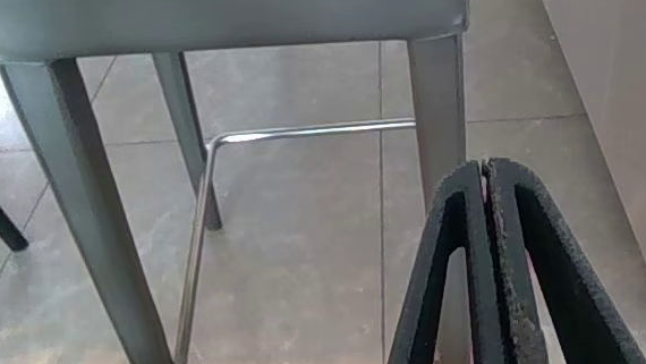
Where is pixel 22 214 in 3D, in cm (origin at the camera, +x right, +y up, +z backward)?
(-52.0, -5.9, -137.0)

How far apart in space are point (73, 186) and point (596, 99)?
810mm

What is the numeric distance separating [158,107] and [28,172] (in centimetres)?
28.4

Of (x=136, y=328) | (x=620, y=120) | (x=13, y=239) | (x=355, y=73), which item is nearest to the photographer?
(x=136, y=328)

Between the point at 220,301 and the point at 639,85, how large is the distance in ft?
2.230

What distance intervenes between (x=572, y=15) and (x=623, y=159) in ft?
1.250

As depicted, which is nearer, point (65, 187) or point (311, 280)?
point (65, 187)

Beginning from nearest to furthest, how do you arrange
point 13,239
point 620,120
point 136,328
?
point 136,328 < point 620,120 < point 13,239

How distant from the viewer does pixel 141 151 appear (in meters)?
1.478

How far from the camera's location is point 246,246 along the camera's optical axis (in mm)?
1221

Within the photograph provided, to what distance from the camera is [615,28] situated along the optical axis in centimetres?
100.9

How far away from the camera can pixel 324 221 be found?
1.239 m

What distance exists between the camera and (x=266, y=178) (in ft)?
4.457

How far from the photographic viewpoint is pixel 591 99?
3.909 feet

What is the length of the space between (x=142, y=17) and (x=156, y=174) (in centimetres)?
85.0

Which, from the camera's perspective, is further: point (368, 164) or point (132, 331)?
point (368, 164)

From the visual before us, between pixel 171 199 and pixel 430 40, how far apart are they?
84.5 centimetres

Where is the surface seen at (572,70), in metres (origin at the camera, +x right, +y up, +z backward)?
(0.462, 0.205, -1.301)

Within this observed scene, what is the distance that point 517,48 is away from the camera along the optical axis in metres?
1.595

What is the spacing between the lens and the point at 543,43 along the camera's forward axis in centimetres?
159.8

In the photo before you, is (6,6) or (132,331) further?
(132,331)

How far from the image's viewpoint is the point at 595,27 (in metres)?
1.130

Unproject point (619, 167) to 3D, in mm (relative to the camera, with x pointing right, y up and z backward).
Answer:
(440, 22, -1034)
